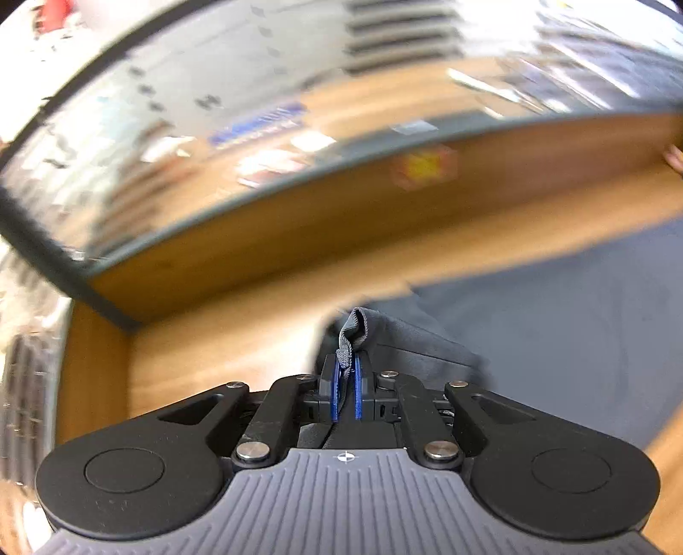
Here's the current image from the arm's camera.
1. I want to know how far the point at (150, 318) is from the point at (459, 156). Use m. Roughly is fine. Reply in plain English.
Around 0.48 meters, point to point.
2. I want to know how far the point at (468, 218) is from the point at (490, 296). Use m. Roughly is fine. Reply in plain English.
Around 0.12 meters, point to point.
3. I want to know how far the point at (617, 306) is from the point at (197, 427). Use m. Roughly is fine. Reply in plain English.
Around 0.42 meters, point to point.
